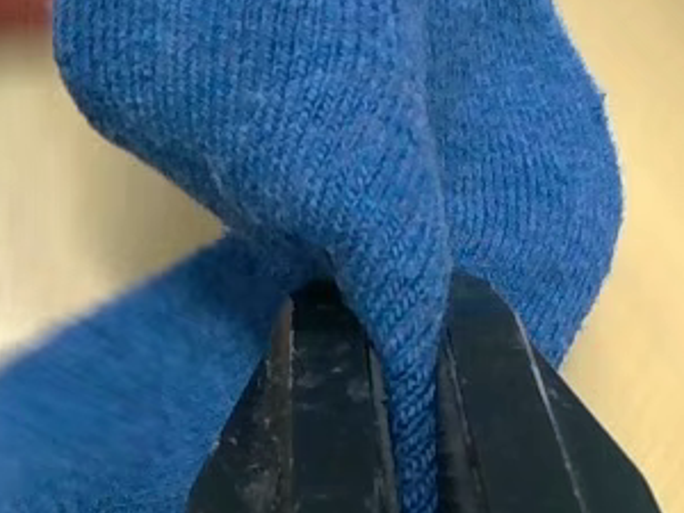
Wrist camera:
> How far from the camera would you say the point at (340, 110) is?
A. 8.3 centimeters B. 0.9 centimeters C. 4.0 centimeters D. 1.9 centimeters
A
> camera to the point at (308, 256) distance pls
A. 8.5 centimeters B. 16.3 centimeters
A
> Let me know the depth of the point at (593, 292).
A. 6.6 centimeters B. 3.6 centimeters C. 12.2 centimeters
C
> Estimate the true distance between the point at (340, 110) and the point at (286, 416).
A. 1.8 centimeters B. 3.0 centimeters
B
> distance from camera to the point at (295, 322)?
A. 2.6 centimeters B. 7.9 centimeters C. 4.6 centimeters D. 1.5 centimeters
B
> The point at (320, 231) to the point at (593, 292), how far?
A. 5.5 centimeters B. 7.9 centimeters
A
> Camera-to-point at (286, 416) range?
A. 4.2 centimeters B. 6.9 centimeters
B
